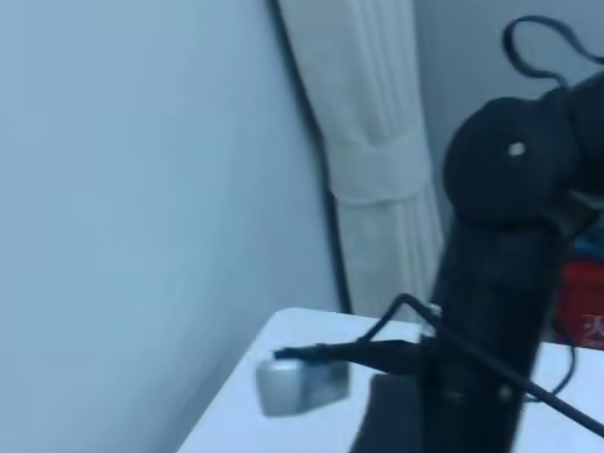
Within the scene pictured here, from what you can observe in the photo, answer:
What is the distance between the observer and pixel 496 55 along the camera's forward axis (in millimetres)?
1623

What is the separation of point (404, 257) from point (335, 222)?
0.604ft

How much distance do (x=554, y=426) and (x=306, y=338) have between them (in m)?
0.40

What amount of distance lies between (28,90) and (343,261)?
3.477 feet

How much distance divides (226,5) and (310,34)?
20.1cm

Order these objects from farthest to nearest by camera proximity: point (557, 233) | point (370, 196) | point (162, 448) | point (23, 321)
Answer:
point (370, 196) → point (162, 448) → point (23, 321) → point (557, 233)

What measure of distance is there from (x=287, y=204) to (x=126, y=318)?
1.734 ft

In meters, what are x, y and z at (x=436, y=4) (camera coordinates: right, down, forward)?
(0.280, -0.463, 1.609)

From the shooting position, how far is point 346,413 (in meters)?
1.01

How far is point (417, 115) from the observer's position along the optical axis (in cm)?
162.2

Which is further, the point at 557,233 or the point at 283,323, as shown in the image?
the point at 283,323

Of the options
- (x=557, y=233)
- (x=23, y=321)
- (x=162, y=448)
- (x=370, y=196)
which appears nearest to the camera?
(x=557, y=233)

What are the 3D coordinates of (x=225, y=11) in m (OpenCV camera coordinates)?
(-0.121, -0.341, 1.247)

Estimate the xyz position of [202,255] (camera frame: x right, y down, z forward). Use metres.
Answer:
(-0.161, 0.047, 1.249)

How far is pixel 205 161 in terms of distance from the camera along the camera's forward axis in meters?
1.23

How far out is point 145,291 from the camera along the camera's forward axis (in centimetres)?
111.2

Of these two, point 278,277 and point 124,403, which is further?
point 278,277

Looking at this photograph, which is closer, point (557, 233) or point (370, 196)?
point (557, 233)

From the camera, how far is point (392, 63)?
147.9 cm

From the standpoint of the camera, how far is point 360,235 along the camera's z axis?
1750mm

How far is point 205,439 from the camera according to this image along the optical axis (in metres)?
1.04

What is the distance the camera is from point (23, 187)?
0.89 m

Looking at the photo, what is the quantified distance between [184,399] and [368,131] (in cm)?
63.3
